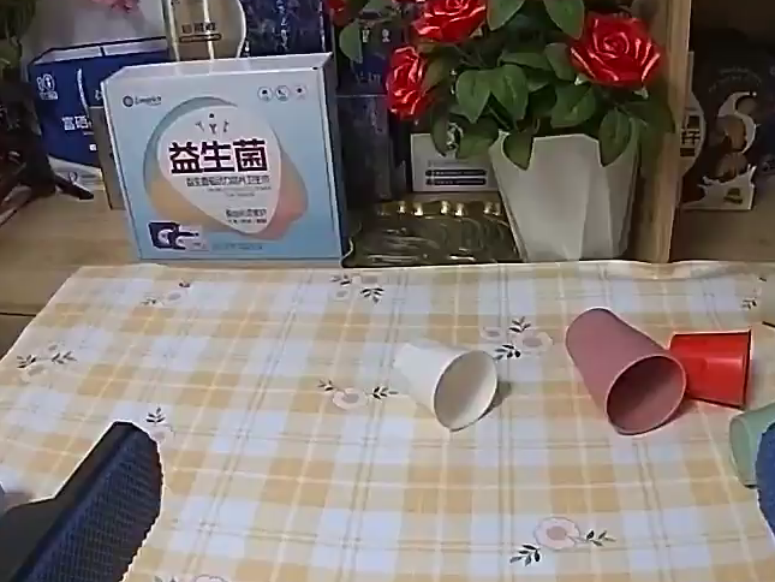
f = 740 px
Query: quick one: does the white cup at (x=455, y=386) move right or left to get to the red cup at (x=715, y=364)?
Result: right
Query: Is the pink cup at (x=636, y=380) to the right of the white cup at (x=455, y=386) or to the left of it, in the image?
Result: right
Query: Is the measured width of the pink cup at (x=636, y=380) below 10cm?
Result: Yes.
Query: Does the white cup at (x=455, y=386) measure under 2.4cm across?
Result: No.
